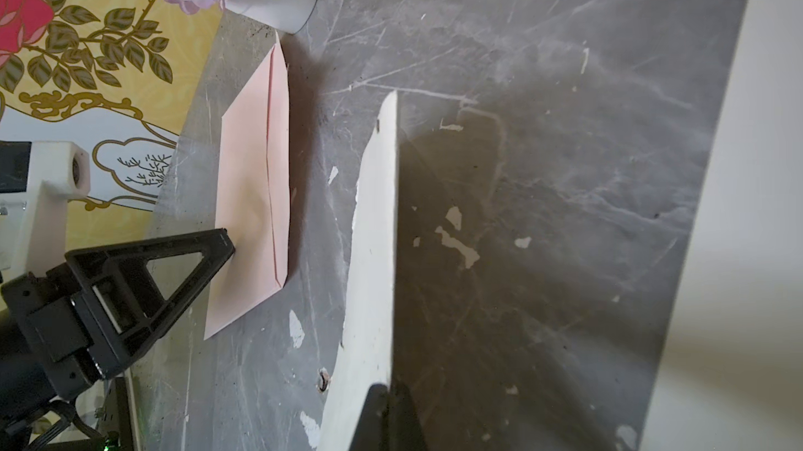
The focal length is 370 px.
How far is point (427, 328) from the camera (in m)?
0.15
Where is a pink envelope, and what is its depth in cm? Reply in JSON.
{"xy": [253, 207], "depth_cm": 28.6}
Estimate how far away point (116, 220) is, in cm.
56.6
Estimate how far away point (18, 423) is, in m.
0.20
